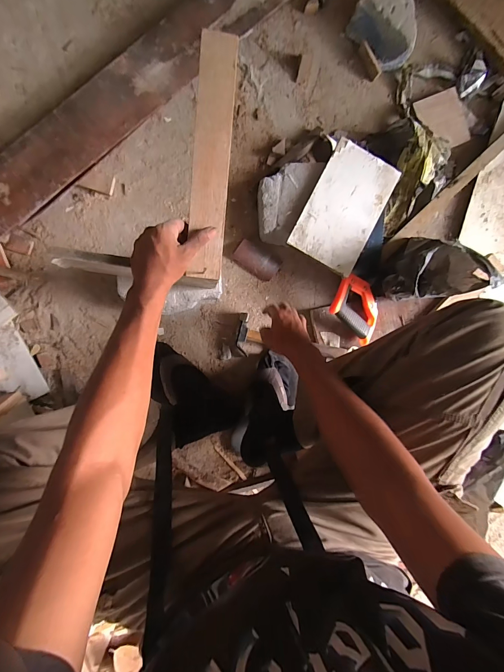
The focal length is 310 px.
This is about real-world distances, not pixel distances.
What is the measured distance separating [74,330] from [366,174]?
2.289ft

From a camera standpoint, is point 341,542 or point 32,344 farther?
point 32,344

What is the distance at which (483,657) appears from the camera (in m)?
0.190

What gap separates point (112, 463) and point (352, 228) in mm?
600

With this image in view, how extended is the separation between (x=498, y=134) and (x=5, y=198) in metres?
1.073

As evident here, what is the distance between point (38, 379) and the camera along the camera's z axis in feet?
2.143

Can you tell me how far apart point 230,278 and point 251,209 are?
166mm

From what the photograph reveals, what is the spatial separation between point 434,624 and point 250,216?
27.69 inches

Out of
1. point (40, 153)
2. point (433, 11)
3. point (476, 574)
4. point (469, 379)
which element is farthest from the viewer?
point (433, 11)

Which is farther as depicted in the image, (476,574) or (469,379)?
(469,379)

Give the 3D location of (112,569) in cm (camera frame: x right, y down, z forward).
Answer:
(-16.6, 27.8, 37.4)

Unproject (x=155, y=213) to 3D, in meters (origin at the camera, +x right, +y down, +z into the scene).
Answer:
(-0.208, -0.266, 0.682)

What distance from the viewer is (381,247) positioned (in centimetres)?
73.1

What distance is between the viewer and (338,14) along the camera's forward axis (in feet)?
2.318

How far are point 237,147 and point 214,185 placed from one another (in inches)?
11.93

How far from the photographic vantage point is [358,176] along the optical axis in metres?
0.651

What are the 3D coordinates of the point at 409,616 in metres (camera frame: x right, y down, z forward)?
(0.114, 0.204, 0.229)

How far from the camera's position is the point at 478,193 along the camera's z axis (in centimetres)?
75.2

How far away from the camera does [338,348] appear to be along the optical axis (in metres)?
0.707

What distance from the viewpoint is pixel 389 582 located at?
35.3 cm

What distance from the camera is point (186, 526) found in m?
0.401

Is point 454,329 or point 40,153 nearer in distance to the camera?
point 454,329

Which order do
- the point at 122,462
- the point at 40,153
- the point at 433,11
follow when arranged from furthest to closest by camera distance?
the point at 433,11 → the point at 40,153 → the point at 122,462
